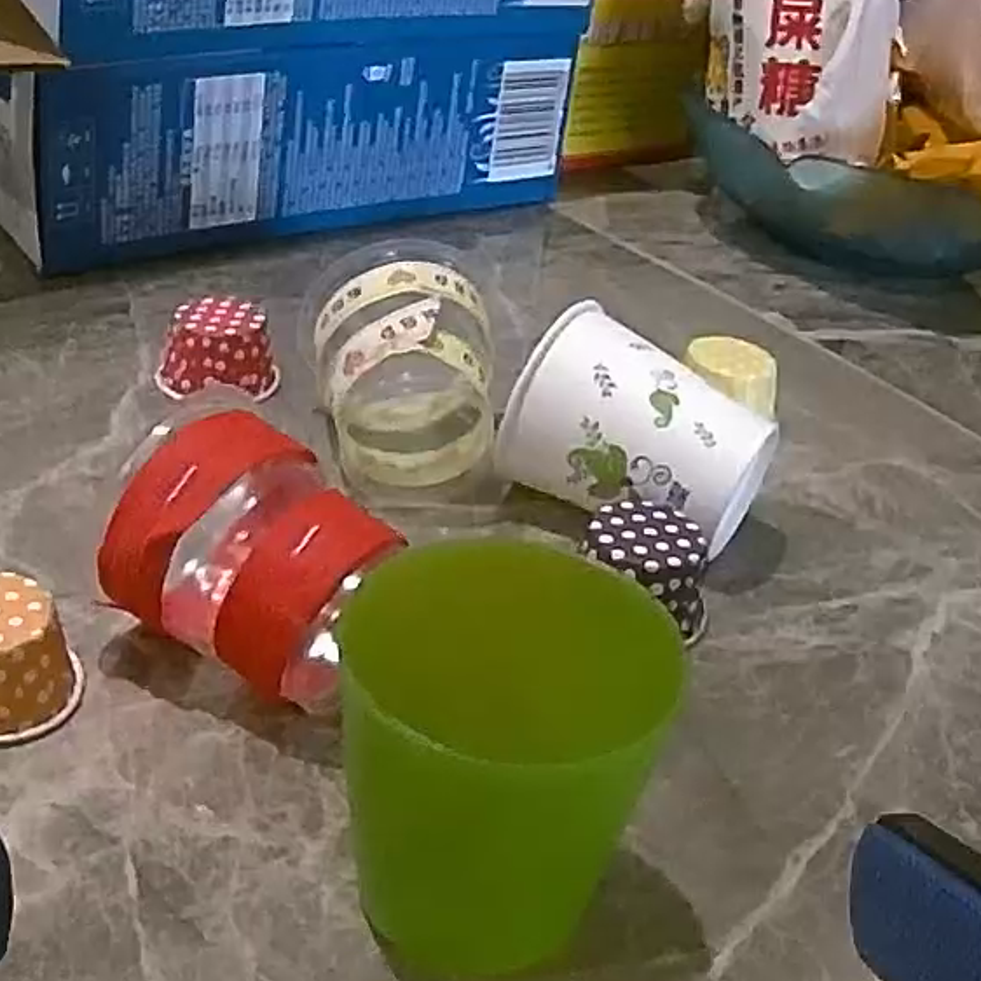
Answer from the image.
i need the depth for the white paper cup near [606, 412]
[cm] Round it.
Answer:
42 centimeters
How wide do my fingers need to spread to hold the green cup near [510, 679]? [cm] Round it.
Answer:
6 centimeters
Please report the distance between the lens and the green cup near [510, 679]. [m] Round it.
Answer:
0.30 meters
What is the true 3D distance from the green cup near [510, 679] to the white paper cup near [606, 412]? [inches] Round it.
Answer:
6 inches
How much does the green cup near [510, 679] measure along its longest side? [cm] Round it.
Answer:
10 centimeters
